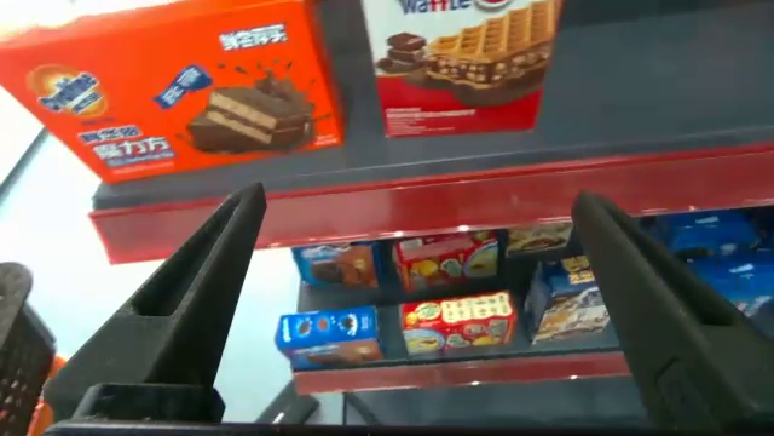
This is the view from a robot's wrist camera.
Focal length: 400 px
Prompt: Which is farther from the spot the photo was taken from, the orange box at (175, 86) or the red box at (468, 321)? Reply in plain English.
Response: Probably the red box.

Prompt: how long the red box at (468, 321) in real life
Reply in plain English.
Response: It's 0.143 metres long.

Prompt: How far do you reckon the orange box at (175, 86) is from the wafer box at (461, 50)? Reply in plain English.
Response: Roughly 0.155 metres in a straight line.

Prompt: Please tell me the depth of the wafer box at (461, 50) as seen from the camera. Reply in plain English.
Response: Roughly 0.209 metres.

